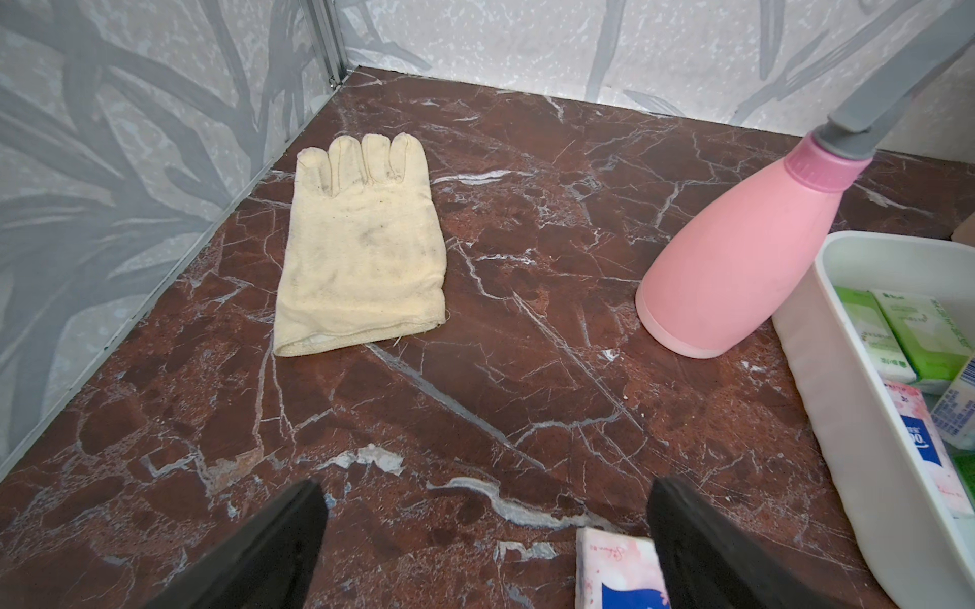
<question>To move the view from the pink spray bottle at x=722, y=275 over to the beige glove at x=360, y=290, should the camera pan left or right?</question>
<answer>Left</answer>
<question>If the image is given a quarter turn clockwise, would the pink spray bottle at x=722, y=275 end up below or above the beige glove?</question>
<answer>Below</answer>
